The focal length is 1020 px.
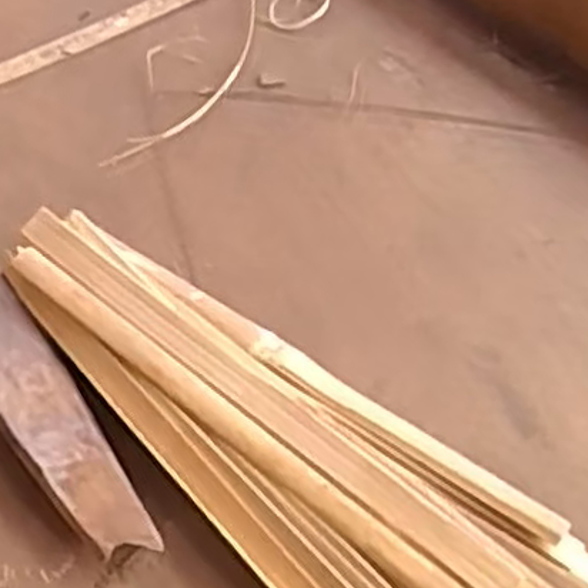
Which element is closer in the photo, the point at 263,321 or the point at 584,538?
the point at 584,538

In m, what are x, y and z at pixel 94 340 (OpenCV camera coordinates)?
(-0.112, 0.026, 0.563)

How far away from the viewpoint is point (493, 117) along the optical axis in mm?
714

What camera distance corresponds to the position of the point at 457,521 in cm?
52.5

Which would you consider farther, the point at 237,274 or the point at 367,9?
the point at 367,9

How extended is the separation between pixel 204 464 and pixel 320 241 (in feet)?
0.565

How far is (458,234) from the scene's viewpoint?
640 millimetres

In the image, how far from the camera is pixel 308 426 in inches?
21.71

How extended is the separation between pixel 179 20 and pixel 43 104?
0.126m

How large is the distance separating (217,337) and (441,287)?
0.468 feet

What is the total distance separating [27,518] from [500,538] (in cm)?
24.5

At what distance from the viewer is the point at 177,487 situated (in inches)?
20.88

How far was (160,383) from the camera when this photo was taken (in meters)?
0.553

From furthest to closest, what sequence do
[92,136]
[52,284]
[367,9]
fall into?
[367,9] → [92,136] → [52,284]

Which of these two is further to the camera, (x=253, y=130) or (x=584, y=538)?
(x=253, y=130)

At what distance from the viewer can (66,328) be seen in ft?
1.862

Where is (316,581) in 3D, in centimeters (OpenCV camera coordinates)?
(1.1, 14.3, 50.7)

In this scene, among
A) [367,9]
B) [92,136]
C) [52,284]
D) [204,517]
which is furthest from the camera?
[367,9]

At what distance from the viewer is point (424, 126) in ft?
2.315

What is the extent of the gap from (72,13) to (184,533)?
43.9 cm

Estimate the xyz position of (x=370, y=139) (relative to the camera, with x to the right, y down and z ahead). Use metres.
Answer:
(0.052, -0.106, 0.696)

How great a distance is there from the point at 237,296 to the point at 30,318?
0.415 ft

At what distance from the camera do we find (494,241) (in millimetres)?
639
